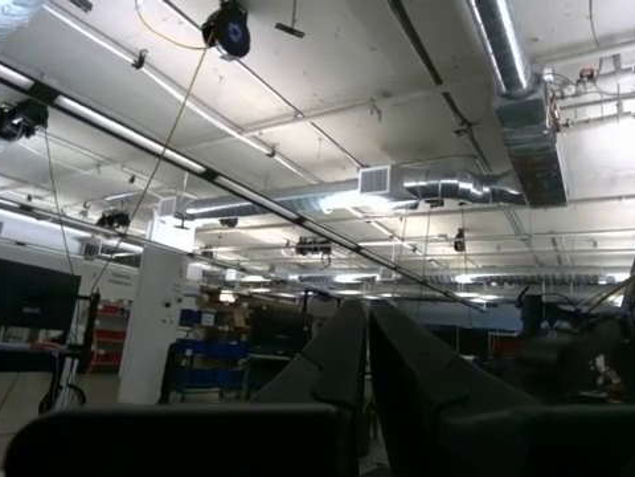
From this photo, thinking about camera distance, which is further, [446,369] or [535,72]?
[535,72]

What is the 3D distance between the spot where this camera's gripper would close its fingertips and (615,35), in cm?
277.5

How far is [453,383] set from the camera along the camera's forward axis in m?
0.063

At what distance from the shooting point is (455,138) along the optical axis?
3.241 m

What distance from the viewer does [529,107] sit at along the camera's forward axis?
2.315 m

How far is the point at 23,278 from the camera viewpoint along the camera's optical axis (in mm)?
1774

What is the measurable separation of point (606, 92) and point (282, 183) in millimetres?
2710

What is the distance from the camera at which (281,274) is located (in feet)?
16.946

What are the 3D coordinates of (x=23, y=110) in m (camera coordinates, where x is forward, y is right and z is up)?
(3.258, -2.211, 0.959)

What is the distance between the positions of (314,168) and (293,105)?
0.887 meters

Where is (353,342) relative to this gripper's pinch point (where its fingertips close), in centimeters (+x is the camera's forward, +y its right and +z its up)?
(-3.0, -0.6, 0.1)

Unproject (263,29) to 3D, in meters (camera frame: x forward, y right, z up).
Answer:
(2.470, -0.306, 1.195)

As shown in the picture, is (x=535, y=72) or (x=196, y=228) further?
(x=196, y=228)

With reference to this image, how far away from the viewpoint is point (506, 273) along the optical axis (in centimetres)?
483.3

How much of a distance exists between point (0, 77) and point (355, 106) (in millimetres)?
2157

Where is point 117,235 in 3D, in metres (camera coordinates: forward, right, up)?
(4.899, -2.267, 0.036)

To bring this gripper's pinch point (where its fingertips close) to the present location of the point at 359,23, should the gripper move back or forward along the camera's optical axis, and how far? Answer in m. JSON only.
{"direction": "forward", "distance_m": 2.244}

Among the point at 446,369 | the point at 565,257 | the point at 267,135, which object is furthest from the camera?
the point at 565,257

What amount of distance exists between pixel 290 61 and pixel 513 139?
4.791ft

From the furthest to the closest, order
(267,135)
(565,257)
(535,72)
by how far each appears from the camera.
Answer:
(565,257)
(267,135)
(535,72)

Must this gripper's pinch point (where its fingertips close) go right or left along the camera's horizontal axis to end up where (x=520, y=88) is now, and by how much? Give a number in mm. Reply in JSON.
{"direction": "right", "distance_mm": 1063}

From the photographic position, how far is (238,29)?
7.641 ft

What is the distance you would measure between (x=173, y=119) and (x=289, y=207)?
1.257m

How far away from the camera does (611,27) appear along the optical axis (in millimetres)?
2120

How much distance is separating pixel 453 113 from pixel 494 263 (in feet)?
8.363

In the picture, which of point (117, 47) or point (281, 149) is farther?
point (281, 149)

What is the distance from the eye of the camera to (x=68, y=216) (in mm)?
4767
